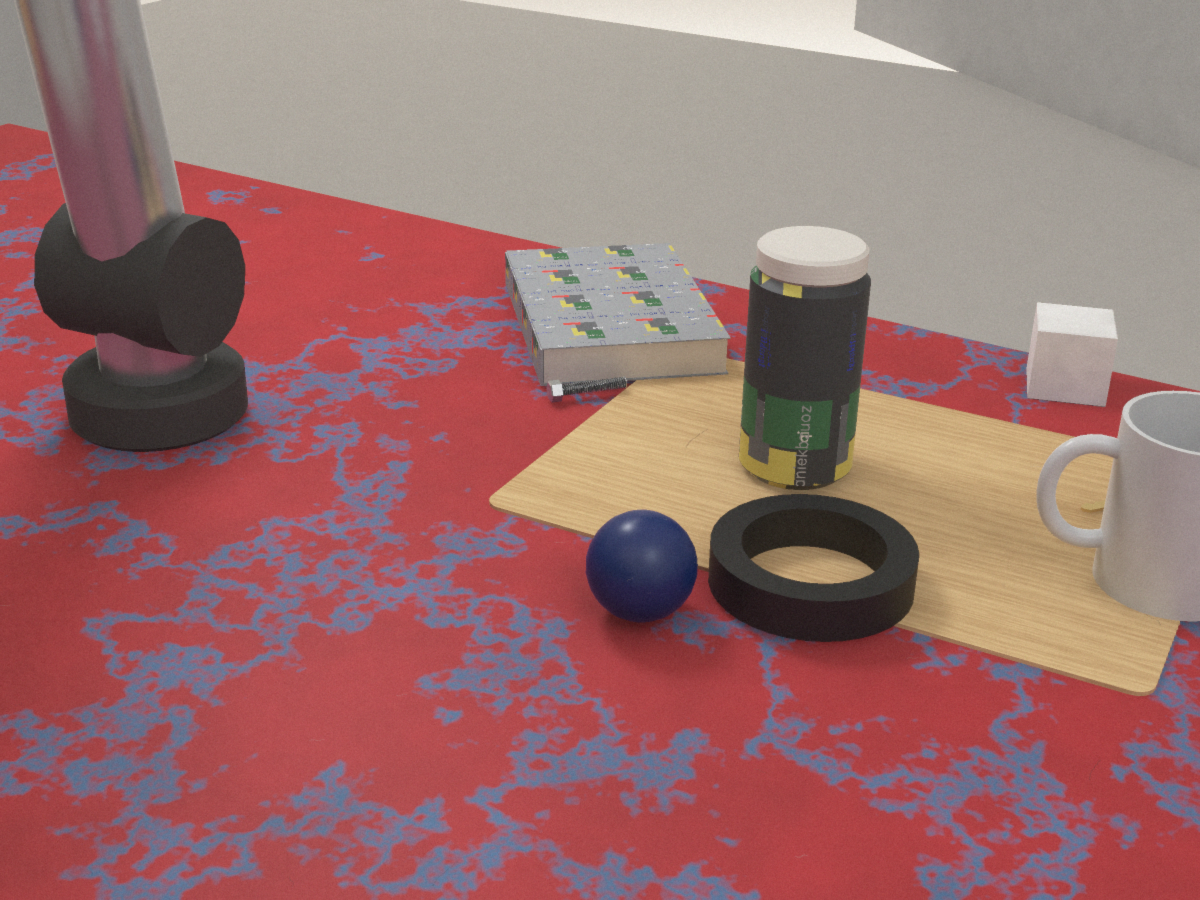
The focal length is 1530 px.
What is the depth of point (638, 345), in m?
1.027
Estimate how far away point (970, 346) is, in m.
1.102
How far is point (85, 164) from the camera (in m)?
0.865
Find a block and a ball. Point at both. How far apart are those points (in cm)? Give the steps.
Block: pixel (1071, 354), depth ≈ 100.4 cm
Ball: pixel (641, 566), depth ≈ 74.7 cm
Gap in the image plane ≈ 31.2 cm
Depth gap = 100.4 − 74.7 = 25.7 cm
Total distance = √(gap in the image plane² + depth gap²) = √(31.2² + 25.7²) = 40.4 cm
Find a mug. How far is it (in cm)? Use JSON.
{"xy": [1141, 505], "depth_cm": 77.2}
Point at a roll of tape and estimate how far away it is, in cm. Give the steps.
Location: (806, 601)
Opposite edges: (709, 558), (916, 577)
Span in pixels = √((916 − 709)² + (577 − 558)²) = 208 px
Actual span ≈ 10.5 cm
Distance from the camera = focal length × actual span / span in pixels = 1530 × 10.5 / 208 = 77.2 cm
